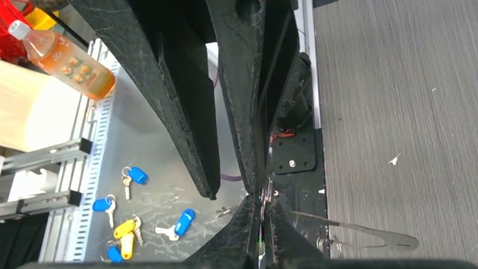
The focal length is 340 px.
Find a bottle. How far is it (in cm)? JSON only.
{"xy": [55, 55], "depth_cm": 63.3}
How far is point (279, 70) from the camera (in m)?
0.150
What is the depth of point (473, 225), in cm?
40.5
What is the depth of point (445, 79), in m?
0.479
